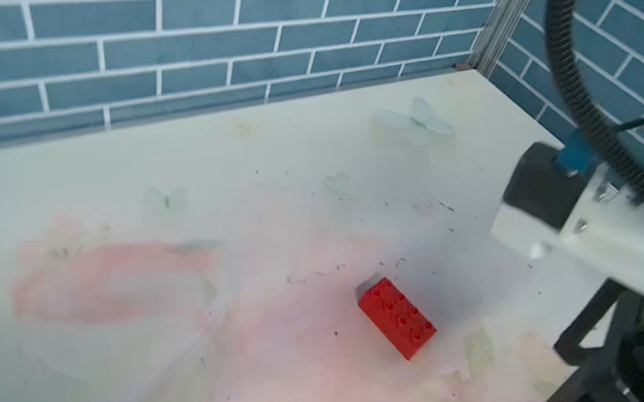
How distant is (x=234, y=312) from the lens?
0.395 m

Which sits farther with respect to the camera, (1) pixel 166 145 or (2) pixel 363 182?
(2) pixel 363 182

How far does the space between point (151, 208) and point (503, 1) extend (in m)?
0.623

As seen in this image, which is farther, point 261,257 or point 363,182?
point 363,182

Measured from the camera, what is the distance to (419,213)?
52.8 cm

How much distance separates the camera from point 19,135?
476 mm

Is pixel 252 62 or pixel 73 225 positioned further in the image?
pixel 252 62

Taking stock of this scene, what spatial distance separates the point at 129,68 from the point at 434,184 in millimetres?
374

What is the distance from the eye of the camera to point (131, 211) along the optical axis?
1.420 ft

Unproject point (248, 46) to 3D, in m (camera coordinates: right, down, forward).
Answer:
(-0.092, -0.176, 0.552)

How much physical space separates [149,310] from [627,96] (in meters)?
0.670

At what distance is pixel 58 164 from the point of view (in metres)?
0.447

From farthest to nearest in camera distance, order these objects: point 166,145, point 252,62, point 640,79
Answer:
point 640,79 > point 252,62 > point 166,145

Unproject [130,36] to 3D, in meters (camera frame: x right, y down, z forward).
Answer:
(-0.202, -0.161, 0.465)

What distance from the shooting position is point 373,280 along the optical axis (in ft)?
1.483

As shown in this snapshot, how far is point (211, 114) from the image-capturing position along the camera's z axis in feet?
1.794

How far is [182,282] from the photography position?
401 millimetres

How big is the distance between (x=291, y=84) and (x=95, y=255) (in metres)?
0.346

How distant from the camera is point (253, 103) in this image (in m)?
0.619

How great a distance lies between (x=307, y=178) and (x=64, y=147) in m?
0.259

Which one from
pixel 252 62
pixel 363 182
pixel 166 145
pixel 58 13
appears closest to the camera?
pixel 58 13

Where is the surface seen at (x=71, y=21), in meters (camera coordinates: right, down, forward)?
(-0.242, -0.162, 0.424)

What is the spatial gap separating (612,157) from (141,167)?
1.356 feet
